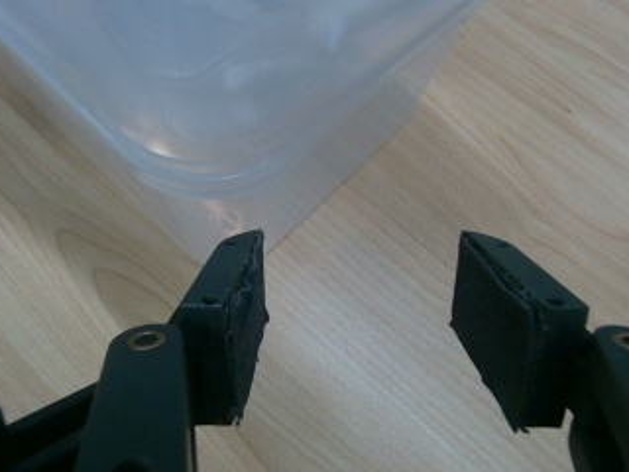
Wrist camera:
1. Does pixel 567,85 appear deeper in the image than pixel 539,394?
yes
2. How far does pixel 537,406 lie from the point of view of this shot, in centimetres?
7.3
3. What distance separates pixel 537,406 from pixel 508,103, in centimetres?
26.1
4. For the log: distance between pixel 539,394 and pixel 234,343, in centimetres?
5.3
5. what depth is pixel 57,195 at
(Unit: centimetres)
22.3
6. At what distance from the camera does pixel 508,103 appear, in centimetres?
28.5
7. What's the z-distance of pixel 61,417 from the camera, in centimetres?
6.3
